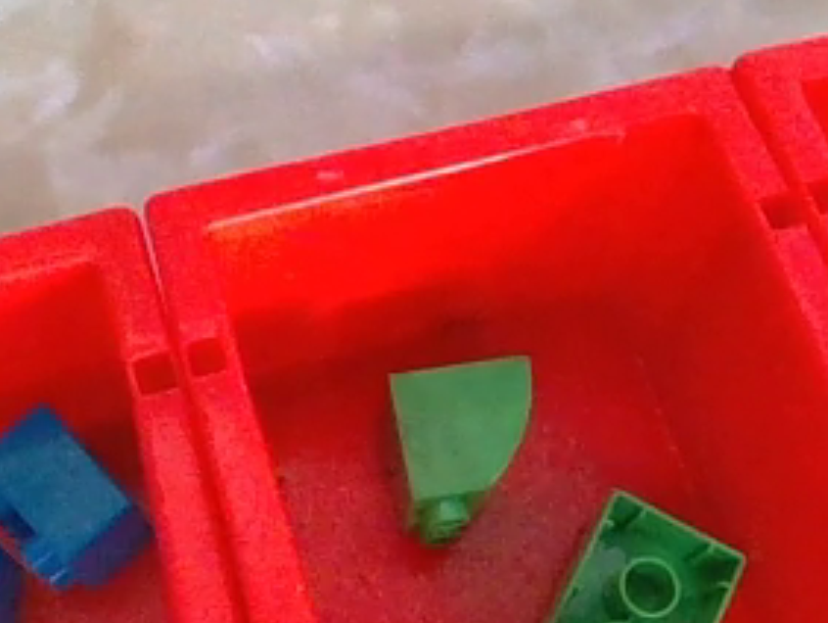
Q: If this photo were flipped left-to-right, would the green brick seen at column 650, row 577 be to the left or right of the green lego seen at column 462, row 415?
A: left
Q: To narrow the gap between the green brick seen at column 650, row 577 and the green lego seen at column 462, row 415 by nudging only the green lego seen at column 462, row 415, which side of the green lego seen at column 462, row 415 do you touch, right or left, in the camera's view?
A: left
